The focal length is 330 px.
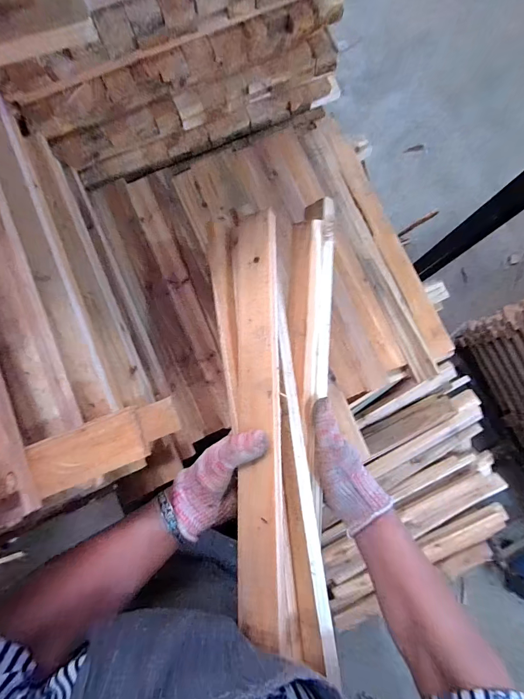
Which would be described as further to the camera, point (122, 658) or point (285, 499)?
point (285, 499)

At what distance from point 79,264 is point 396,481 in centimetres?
81.7

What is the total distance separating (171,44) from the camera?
44.5 cm

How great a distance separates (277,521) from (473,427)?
678mm

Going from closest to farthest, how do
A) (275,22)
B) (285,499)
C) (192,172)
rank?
(285,499)
(275,22)
(192,172)

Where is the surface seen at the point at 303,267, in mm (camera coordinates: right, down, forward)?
(50, -100, 398)

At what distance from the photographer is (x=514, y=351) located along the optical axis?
1601 millimetres

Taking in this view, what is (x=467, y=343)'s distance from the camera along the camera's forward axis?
1.90 metres

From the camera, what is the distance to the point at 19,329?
297 mm

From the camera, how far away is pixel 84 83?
0.47m

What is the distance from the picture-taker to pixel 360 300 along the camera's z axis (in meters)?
0.58

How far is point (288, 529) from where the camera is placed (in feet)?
1.17

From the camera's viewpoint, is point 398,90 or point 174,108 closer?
point 174,108

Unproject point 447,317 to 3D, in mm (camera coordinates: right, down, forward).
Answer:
(1279, -222, 2250)

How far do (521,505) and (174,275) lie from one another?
98.63 inches

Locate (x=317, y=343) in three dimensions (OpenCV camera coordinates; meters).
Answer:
(0.067, -0.007, 0.393)

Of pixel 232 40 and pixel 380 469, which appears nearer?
pixel 232 40

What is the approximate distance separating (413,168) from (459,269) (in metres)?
0.71

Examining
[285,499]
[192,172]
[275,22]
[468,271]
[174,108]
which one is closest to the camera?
[285,499]

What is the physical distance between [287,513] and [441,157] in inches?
96.67

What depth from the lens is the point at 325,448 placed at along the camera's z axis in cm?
36.2

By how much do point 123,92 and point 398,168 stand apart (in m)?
2.13

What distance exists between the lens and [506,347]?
162.6 cm
